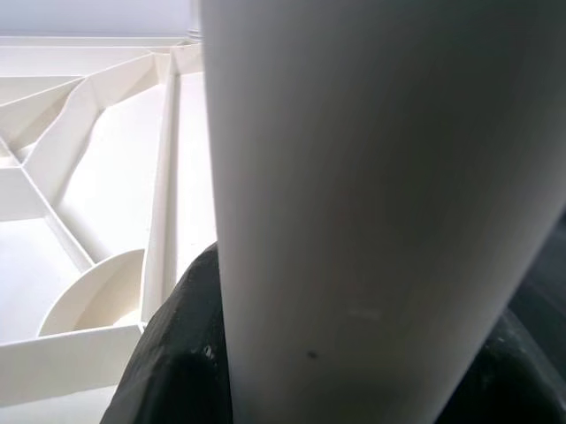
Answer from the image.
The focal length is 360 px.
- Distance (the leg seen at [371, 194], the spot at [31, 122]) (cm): 30
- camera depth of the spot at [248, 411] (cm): 6
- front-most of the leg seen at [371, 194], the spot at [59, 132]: leg seen at [371, 194]
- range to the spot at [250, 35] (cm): 4
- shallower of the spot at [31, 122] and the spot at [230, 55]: spot at [230, 55]
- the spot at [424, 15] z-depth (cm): 4
